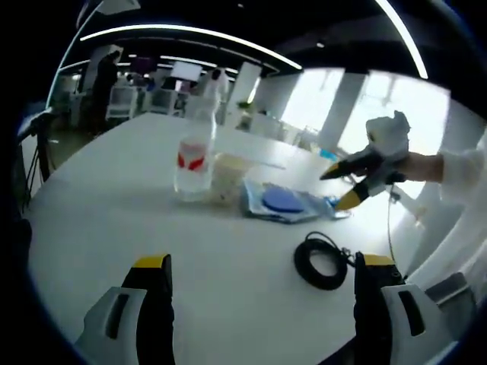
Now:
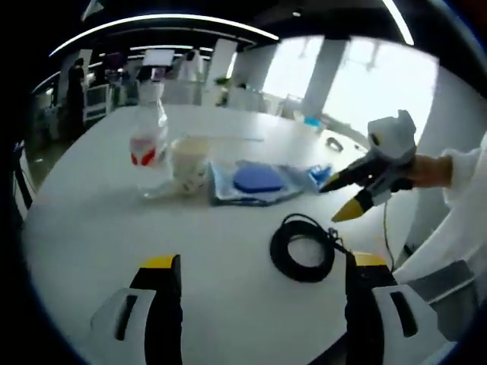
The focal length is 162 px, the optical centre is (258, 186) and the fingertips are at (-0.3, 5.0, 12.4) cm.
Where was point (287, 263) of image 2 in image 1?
[309, 271]
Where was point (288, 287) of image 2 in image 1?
[308, 291]
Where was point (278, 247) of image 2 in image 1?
[301, 257]
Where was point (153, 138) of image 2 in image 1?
[204, 146]
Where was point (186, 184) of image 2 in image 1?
[223, 194]
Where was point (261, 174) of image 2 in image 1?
[285, 197]
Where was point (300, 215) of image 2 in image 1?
[319, 233]
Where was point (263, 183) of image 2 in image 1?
[287, 205]
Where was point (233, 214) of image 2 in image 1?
[262, 227]
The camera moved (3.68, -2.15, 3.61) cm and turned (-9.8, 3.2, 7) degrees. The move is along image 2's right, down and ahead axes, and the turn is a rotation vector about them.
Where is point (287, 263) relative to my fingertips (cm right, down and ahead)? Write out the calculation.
Same point in image 1: (309, 271)
Lens distortion: too large to triangulate
Depth ≈ 19.2 cm
Right of the camera ≈ 3.8 cm
Down from the camera ≈ 10.0 cm
Offset = (right, down, depth) - fingertips = (3.8, 10.0, 19.2) - (-0.3, 5.0, 12.4) = (4.1, 5.0, 6.8) cm
Would the fingertips close on that exact spot? no
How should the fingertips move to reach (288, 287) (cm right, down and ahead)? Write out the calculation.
Same point in image 1: (308, 291)
Lens distortion: too large to triangulate
Depth ≈ 17.2 cm
Right of the camera ≈ 3.6 cm
Down from the camera ≈ 12.5 cm
Offset = (right, down, depth) - fingertips = (3.6, 12.5, 17.2) - (-0.3, 5.0, 12.4) = (3.9, 7.5, 4.8) cm
Would the fingertips close on that exact spot? no
